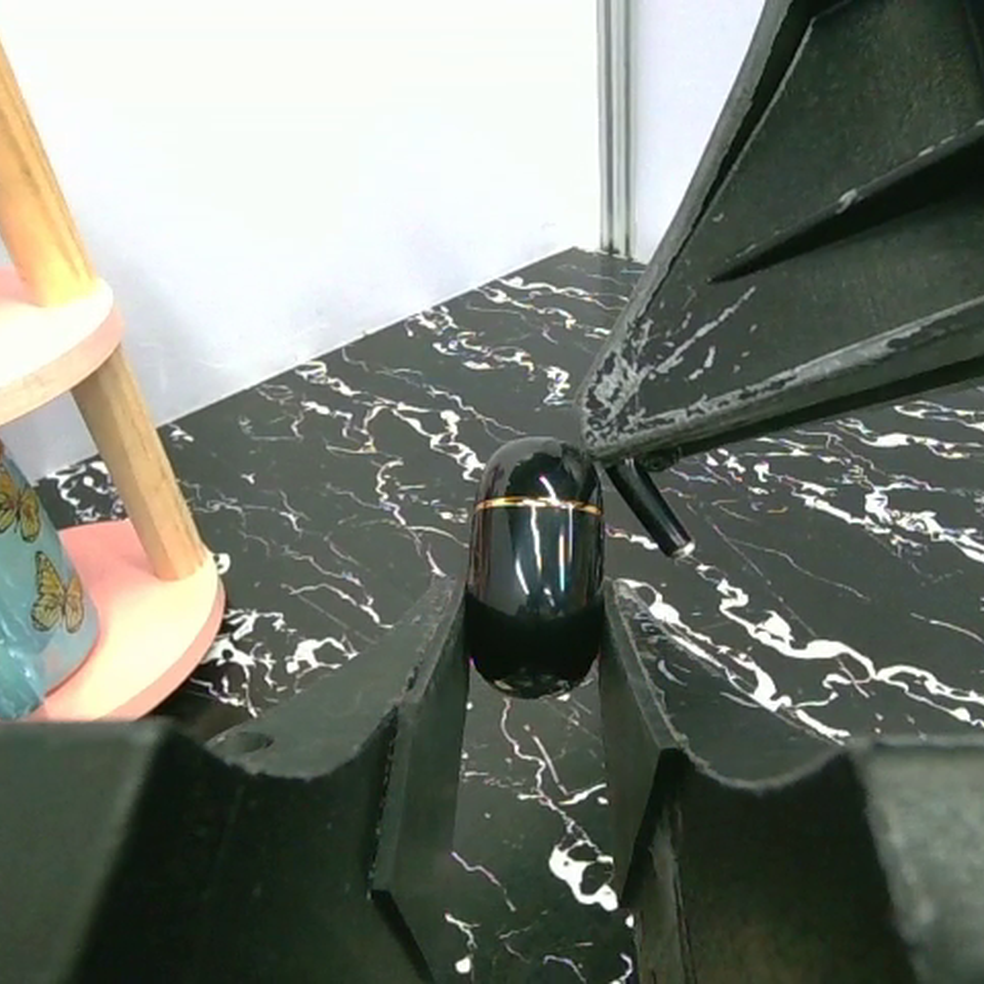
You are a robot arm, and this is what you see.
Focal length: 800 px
Query: Looking at this picture, how long is the small glossy dark earbud at x=536, y=523 (centimetres)?
Result: 4.2 cm
Query: For a two-finger grasp, how wide is the small glossy dark earbud at x=536, y=523 (centimetres)?
Result: 2.1 cm
Query: What's the z-distance of the small glossy dark earbud at x=536, y=523 from the camera (centimetres)?
Result: 12.4 cm
